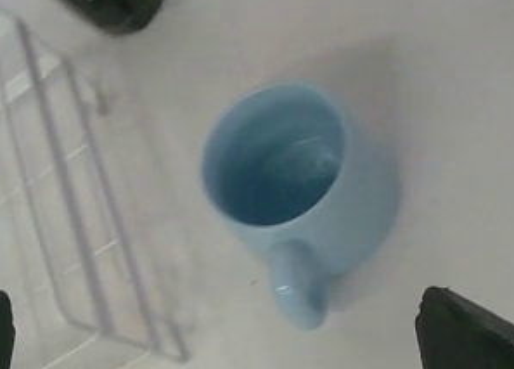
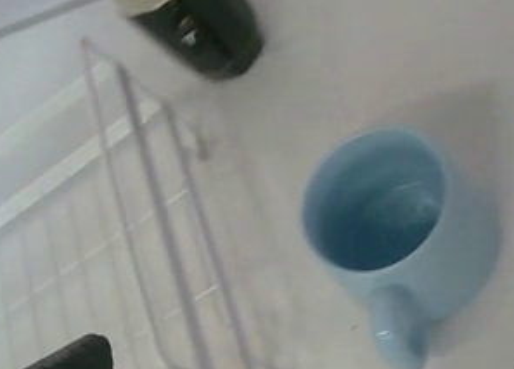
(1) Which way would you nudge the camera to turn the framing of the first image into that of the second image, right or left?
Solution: left
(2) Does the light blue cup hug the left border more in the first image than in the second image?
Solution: yes
